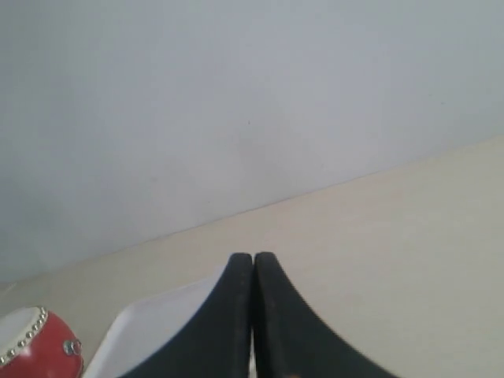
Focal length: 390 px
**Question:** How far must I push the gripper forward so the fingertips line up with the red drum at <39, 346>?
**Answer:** Approx. 249 mm

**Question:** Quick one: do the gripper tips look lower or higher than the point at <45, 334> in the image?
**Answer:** Higher

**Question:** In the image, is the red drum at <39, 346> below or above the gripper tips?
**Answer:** Below

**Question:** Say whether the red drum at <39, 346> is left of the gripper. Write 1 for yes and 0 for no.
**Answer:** 1

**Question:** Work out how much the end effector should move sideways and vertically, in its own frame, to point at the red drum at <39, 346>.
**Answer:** 237 mm to the left / 265 mm down

